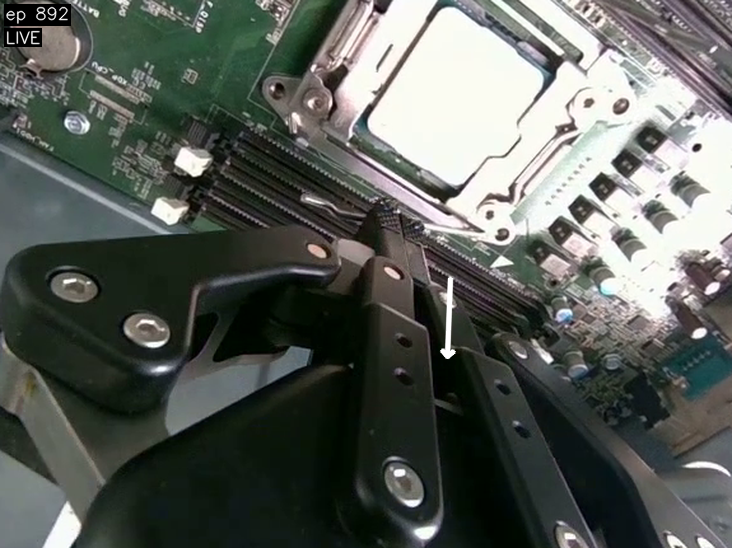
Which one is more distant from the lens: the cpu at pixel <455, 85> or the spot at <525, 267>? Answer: The spot at <525, 267>.
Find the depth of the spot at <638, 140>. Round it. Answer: 0.17 m.
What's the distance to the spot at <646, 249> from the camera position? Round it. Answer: 0.18 m.
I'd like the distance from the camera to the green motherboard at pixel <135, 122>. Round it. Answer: 0.17 m.
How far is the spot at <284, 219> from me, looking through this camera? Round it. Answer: 0.18 m.
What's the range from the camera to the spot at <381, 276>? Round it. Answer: 0.11 m.
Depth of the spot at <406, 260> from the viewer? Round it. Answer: 0.14 m.
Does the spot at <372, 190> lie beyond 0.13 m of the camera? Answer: Yes.
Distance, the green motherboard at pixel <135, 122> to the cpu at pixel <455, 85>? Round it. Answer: 0.10 m.
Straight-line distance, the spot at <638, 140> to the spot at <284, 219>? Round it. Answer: 0.12 m.
